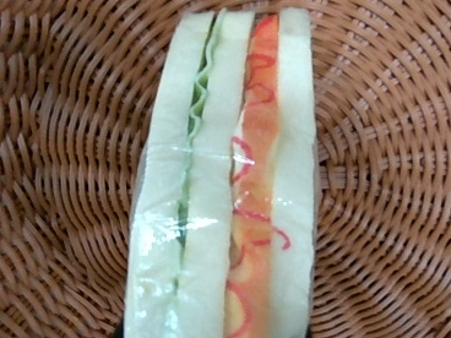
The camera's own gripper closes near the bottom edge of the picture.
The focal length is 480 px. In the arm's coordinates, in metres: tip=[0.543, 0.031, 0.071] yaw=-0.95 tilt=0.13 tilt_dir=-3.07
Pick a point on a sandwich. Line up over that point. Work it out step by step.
Sandwich: at (253, 201)
Going straight down, the gripper lands at: (217, 335)
Gap right in the image ≈ 0.014 m
Gap up in the image ≈ 0.054 m
Image right, in the arm's axes = (cos(yaw), sin(yaw)) = (cos(-0.95), sin(-0.95)) = (0.582, -0.813)
Image up, in the arm's axes = (-sin(yaw), cos(yaw)) = (0.813, 0.582)
Move = gap right × image right + gap up × image up = 0.014 × (0.582, -0.813) + 0.054 × (0.813, 0.582) = (0.052, 0.020) m
Target = tip + move = (0.543, 0.031) + (0.052, 0.020) = (0.595, 0.051) m
Distance to move = √(0.052² + 0.020²) = 0.056 m
Lined up before the move (within 0.02 m)? 0.056 ≥ 0.02, so no
